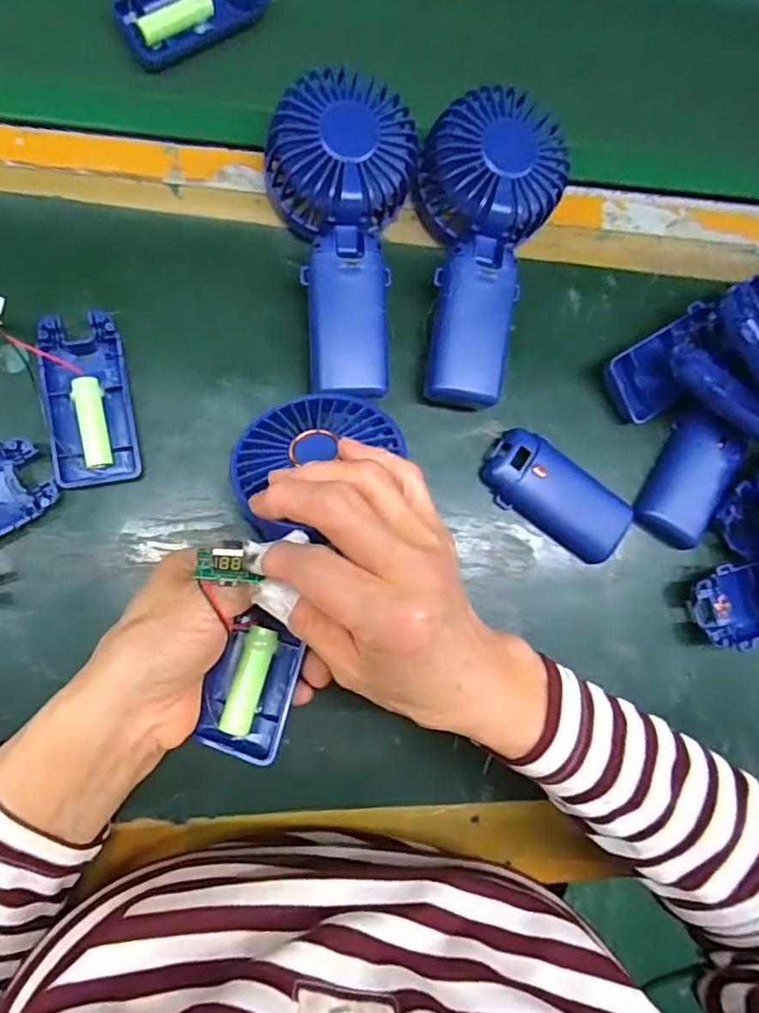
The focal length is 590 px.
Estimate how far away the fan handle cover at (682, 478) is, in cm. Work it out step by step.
Edges: (719, 421), (656, 538)
True size ≈ 8.3 cm
Size in pixels = sqrt((719 - 656)^2 + (538 - 421)^2) = 133 px
Depth = focal length * true size / size in pixels = 590 * 8.3 / 133 = 36.8 cm
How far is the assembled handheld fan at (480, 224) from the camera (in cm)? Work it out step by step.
Edges: (521, 93), (426, 401)
True size ≈ 19.0 cm
Size in pixels = sqrt((521 - 426)^2 + (401 - 93)^2) = 322 px
Depth = focal length * true size / size in pixels = 590 * 19.0 / 322 = 34.8 cm
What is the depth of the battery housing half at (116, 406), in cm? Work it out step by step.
Edges: (58, 315), (86, 487)
True size ≈ 9.6 cm
Size in pixels = sqrt((86 - 58)^2 + (487 - 315)^2) = 174 px
Depth = focal length * true size / size in pixels = 590 * 9.6 / 174 = 32.6 cm
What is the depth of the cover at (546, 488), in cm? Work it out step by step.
Edges: (488, 449), (622, 539)
True size ≈ 9.8 cm
Size in pixels = sqrt((622 - 488)^2 + (539 - 449)^2) = 161 px
Depth = focal length * true size / size in pixels = 590 * 9.8 / 161 = 35.9 cm
